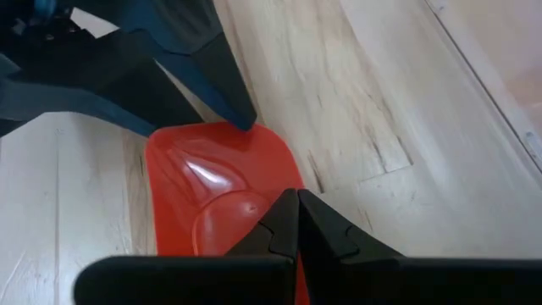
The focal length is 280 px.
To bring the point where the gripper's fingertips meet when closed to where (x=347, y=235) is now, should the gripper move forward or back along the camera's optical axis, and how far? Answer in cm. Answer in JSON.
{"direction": "back", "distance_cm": 4.2}

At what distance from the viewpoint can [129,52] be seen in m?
0.103

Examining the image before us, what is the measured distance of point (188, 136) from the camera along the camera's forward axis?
109 millimetres

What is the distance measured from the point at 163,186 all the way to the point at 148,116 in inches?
1.08

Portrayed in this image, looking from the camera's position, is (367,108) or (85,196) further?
(85,196)

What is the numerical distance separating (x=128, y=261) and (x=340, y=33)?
4.88 inches

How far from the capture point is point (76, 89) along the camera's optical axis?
0.092 m

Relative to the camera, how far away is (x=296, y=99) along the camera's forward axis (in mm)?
123

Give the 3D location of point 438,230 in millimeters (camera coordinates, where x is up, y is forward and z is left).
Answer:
(-27, 96, -58)

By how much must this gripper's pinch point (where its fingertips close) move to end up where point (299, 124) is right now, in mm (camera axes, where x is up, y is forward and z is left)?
(31, 11, -1)

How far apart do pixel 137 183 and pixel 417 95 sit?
0.433 ft

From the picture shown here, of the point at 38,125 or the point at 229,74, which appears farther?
the point at 38,125

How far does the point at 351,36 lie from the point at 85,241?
162mm

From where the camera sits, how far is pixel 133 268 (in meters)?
0.034

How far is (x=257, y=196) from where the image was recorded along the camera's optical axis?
10.6 cm

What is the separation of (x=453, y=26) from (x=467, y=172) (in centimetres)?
6.0

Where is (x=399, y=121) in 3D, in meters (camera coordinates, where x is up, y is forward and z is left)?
(0.013, 0.109, -0.050)

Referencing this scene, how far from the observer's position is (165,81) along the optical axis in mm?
110

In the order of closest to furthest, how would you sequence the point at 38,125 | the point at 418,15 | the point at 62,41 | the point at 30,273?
1. the point at 62,41
2. the point at 418,15
3. the point at 30,273
4. the point at 38,125

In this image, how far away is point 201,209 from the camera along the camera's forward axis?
0.104 meters

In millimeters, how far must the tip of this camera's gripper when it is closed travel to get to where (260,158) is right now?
23

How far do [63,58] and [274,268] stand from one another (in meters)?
0.104

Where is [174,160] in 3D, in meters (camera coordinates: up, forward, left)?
(-0.002, 0.106, 0.038)

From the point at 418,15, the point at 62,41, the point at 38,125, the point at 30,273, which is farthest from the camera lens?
the point at 38,125

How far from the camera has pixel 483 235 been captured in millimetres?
90

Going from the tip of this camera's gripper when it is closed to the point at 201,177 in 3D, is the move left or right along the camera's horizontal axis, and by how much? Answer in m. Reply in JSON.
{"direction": "left", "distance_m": 0.038}

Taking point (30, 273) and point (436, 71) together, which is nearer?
point (436, 71)
